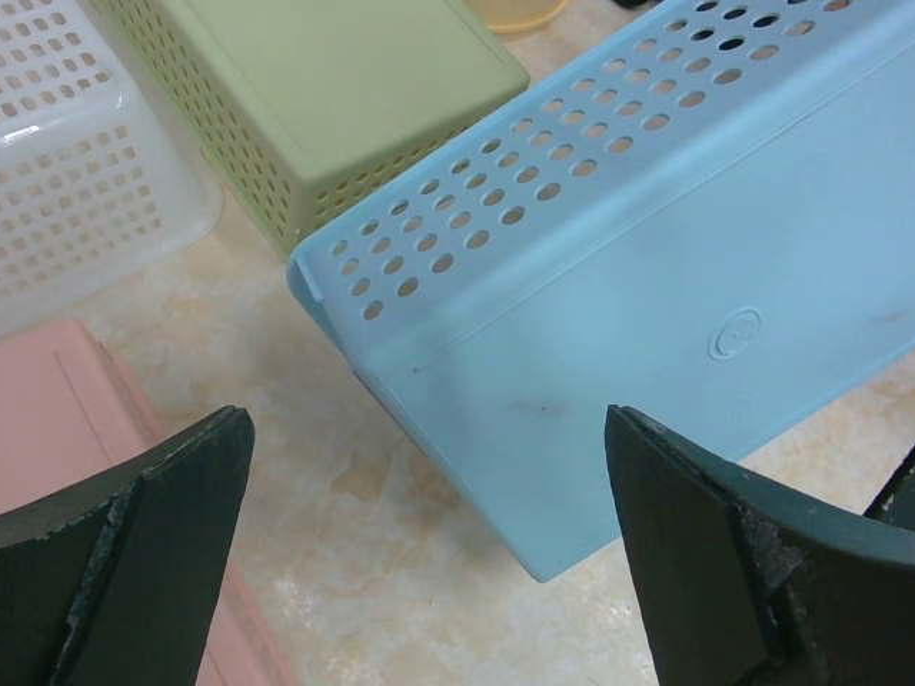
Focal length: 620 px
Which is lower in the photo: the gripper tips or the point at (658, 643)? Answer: The point at (658, 643) is lower in the photo.
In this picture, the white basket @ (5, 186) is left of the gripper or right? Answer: Left, that's it.
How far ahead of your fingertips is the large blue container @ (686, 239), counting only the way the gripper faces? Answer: 9.0 cm from the fingertips.
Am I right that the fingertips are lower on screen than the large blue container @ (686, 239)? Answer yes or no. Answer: Yes.
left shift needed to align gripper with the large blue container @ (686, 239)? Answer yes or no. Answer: No.
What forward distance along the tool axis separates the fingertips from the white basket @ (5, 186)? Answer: Roughly 17.8 cm ahead of the tips.
